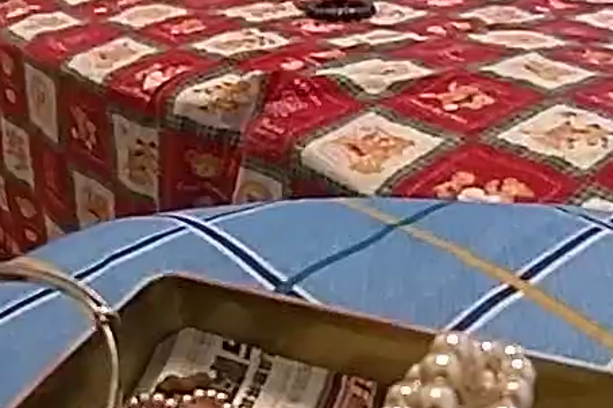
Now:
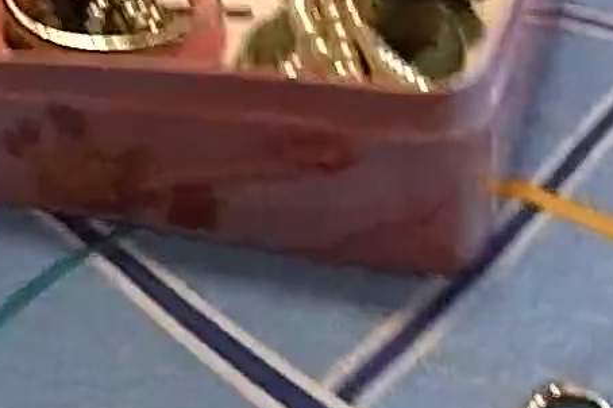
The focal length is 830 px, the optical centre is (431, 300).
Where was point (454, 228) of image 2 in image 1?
out of view
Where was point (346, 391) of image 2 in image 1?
out of view
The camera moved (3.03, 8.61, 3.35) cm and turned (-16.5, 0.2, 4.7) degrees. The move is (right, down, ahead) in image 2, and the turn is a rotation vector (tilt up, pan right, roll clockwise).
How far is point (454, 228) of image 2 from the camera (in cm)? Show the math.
In image 1: out of view, so can't triangulate
Depth ≈ 17.3 cm
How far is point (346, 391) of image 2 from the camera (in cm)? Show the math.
In image 1: out of view, so can't triangulate
Depth ≈ 16.2 cm
